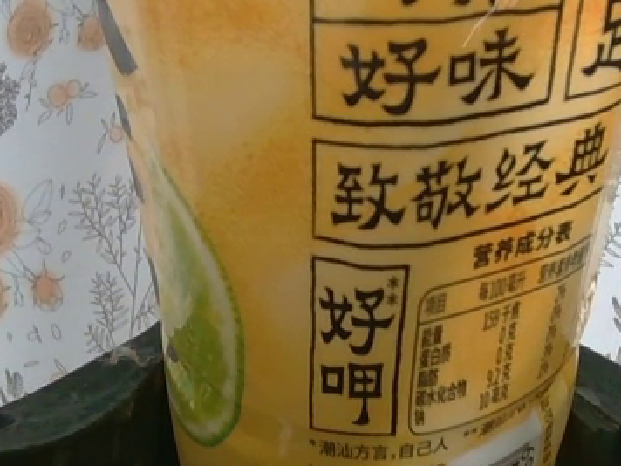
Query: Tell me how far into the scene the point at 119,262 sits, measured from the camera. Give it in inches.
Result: Its depth is about 14.2 in.
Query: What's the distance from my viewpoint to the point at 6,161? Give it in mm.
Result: I'd say 381 mm.
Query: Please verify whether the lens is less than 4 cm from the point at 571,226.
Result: no
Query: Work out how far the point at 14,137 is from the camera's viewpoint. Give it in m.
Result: Maybe 0.381 m.
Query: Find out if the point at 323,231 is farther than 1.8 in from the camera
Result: yes
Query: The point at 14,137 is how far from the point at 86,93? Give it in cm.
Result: It comes to 4.8 cm.
